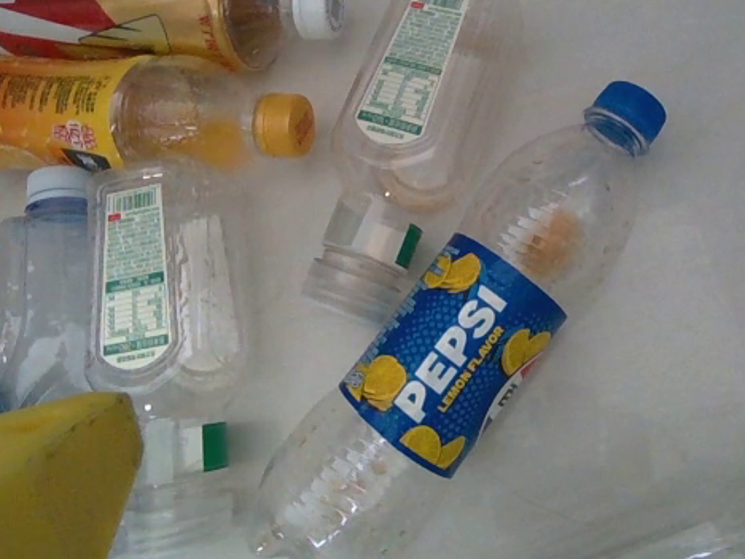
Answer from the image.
(1) Looking down the gripper's axis, how far ahead of the tips is the Pepsi bottle @ (465,347), in millimeters? Answer in JSON.
Solution: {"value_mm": 108}
(2) How far laterally do the gripper fingers have to travel to be aligned with the Pepsi bottle @ (465,347), in millimeters? Answer in JSON. Count right as positive.
Solution: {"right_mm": 8}
